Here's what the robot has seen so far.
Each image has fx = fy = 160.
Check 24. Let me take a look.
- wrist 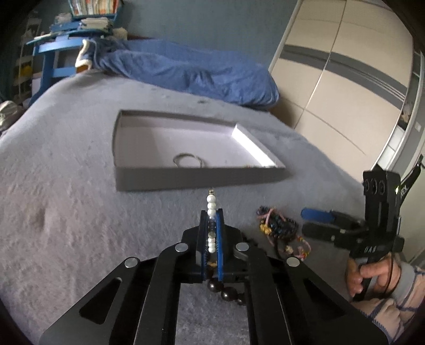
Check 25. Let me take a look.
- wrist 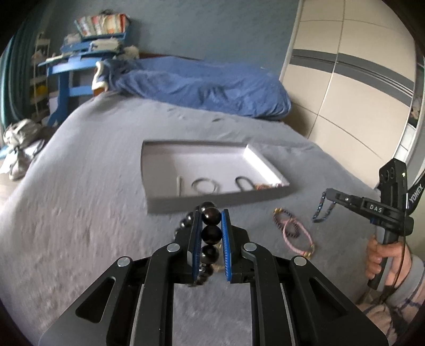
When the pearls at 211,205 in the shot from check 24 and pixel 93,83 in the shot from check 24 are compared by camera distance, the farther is pixel 93,83 in the shot from check 24.
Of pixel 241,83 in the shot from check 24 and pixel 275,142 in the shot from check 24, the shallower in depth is pixel 275,142 in the shot from check 24.
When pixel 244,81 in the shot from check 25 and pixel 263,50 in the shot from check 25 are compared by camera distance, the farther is pixel 263,50 in the shot from check 25.
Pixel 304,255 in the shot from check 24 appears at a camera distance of 169 millimeters.
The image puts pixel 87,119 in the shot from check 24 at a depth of 264 millimeters.
